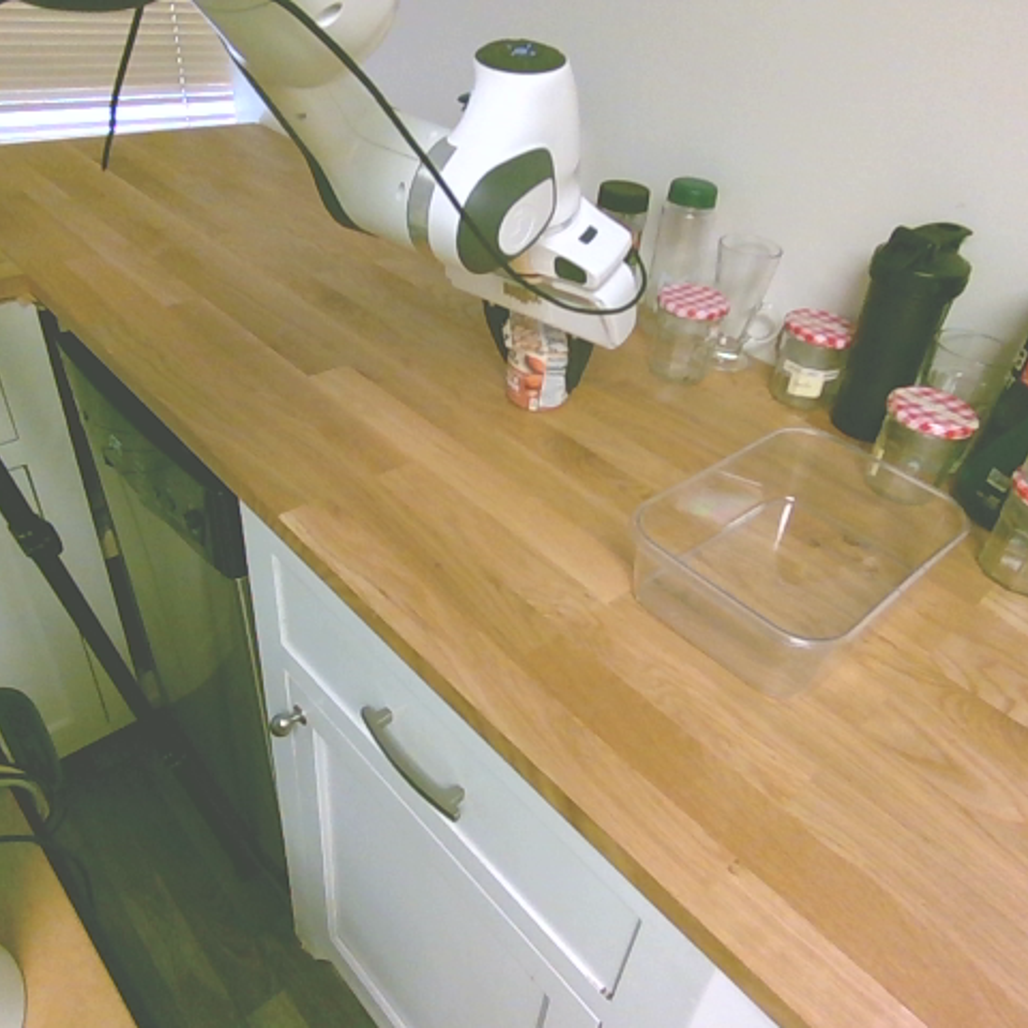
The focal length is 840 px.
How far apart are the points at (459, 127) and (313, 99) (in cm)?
10.4
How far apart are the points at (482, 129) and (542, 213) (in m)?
0.074
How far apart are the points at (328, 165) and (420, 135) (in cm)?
7.2
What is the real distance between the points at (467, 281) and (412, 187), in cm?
22.3
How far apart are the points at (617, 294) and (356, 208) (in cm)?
23.4
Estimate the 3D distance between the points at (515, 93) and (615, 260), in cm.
16.8
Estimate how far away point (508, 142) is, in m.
0.602
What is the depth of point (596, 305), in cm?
74.8
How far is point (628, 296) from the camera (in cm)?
75.1
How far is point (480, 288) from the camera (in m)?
0.826
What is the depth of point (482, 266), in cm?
63.0
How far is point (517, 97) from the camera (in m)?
0.601
